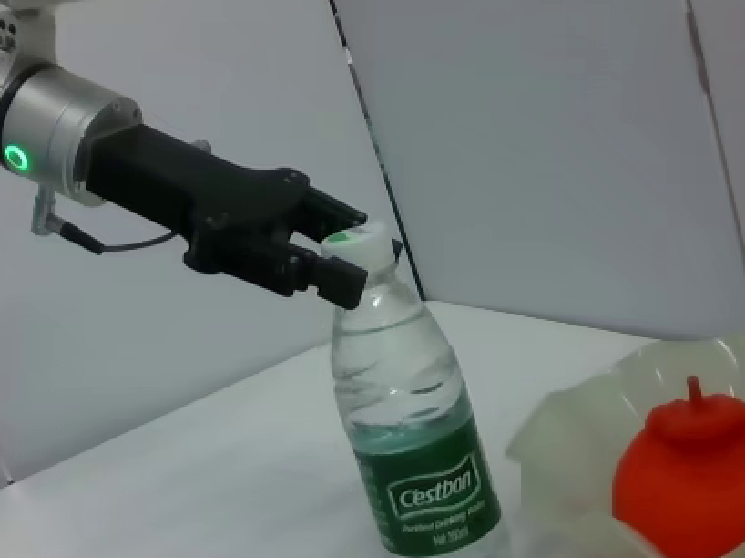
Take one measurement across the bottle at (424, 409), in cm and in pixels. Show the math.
Real size ~ 6.1 cm
Edge pixels: (346, 433), (468, 396)
Apparent size = sqrt((468 - 346)**2 + (433 - 396)**2) = 127 px
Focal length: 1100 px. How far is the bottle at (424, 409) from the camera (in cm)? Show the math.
Depth = focal length * real size / apparent size = 1100 * 6.1 / 127 = 52.8 cm
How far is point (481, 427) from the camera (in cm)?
70.8
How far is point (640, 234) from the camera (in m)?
0.73
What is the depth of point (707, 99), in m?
0.64
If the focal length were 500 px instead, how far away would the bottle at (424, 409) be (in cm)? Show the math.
Depth = focal length * real size / apparent size = 500 * 6.1 / 127 = 24.0 cm
